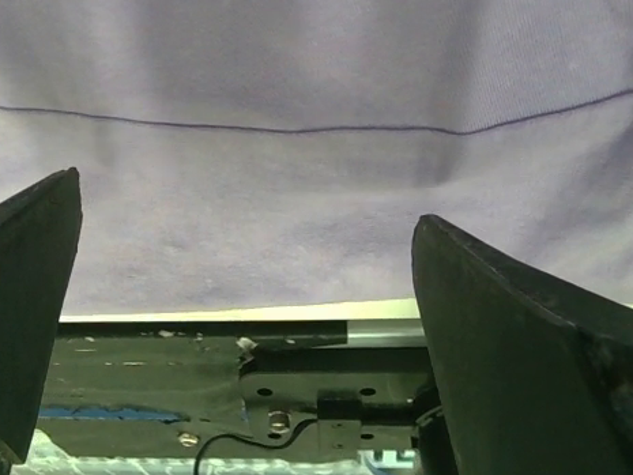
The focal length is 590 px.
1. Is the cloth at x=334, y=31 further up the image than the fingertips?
Yep.
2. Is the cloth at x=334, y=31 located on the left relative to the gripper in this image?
Nope
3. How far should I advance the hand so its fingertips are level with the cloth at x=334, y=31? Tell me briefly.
Roughly 2.9 centimetres ahead of the tips.
